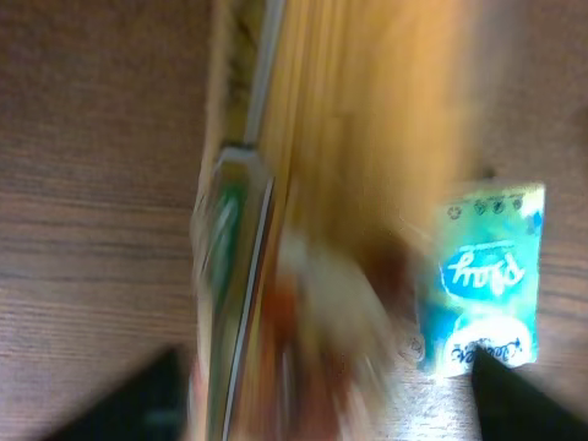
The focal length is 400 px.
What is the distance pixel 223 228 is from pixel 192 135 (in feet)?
0.120

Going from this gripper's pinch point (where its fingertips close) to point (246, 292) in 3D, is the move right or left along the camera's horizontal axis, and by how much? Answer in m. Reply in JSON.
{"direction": "left", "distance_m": 0.026}

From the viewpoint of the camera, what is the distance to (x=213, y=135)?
15.1 cm

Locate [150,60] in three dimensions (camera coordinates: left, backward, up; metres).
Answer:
(0.050, -0.143, 0.056)

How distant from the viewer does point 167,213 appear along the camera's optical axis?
6.08 inches

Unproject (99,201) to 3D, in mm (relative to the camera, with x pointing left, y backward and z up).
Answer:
(70, -150, 7)

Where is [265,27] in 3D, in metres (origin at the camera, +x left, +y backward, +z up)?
(0.010, -0.145, 0.070)

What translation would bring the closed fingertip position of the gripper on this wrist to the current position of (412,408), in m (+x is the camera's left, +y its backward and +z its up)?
(-0.050, -0.093, -0.057)

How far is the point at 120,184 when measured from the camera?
0.150 m

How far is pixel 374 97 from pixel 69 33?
0.358ft

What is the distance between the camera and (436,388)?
18.7 cm

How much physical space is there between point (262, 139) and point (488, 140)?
0.097 meters

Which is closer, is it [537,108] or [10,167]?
[10,167]

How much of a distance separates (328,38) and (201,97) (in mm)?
52

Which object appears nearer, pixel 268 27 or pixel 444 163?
pixel 268 27

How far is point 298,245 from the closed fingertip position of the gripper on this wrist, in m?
0.072

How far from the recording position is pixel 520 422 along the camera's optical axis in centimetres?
6.0

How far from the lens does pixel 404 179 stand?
0.539 ft

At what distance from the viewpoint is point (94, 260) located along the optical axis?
6.06 inches

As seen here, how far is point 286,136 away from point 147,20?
0.061 metres

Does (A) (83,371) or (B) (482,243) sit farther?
(A) (83,371)

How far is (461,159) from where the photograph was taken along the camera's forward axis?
0.545ft

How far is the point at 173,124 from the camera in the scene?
149 mm

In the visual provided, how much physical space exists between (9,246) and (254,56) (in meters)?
0.111

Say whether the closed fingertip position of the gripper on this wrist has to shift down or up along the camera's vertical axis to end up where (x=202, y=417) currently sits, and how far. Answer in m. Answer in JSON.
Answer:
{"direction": "down", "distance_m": 0.048}
